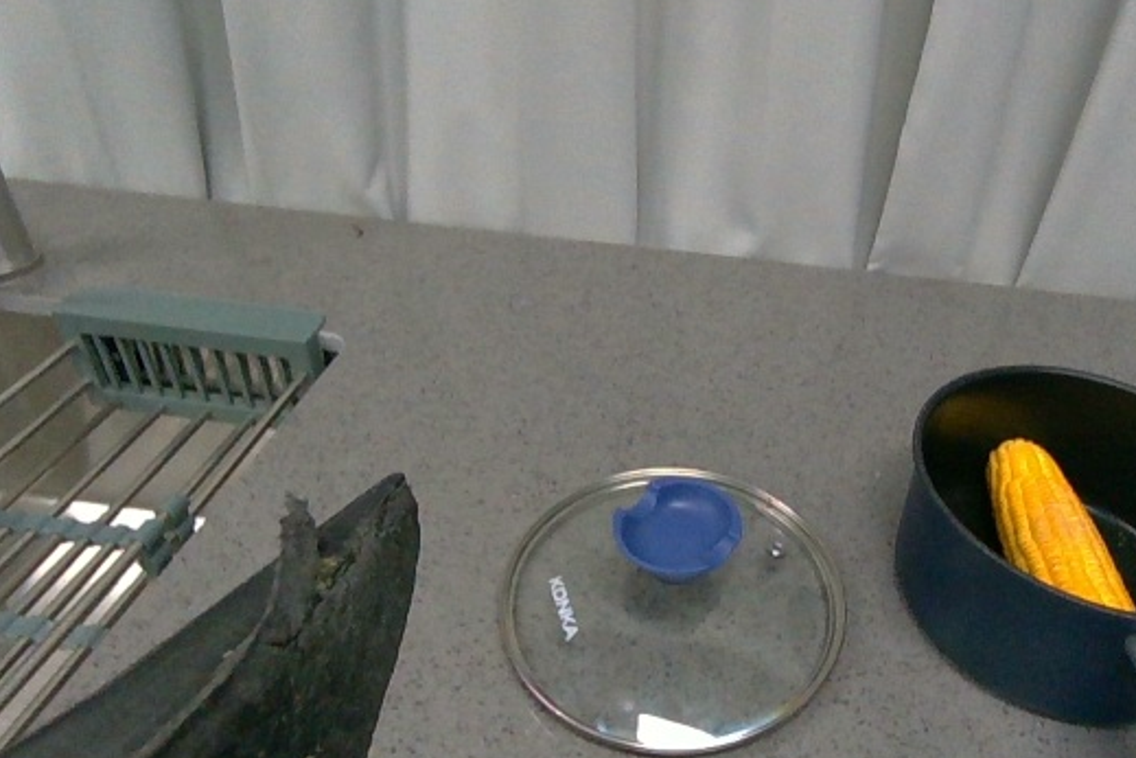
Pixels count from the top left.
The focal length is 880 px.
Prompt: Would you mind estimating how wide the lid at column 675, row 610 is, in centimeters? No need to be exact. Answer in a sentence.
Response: The real-world width of the lid at column 675, row 610 is close to 17 cm.

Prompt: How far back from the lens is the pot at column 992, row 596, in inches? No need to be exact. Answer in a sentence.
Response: The distance from the camera to the pot at column 992, row 596 is 15 in.

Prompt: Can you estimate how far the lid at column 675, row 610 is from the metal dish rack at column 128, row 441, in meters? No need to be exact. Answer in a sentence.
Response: From the metal dish rack at column 128, row 441 to the lid at column 675, row 610 it is 0.43 m.

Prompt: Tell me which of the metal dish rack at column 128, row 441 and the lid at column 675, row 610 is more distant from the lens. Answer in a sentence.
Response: From the camera's viewpoint, the farther of the metal dish rack at column 128, row 441 and the lid at column 675, row 610 is the metal dish rack.

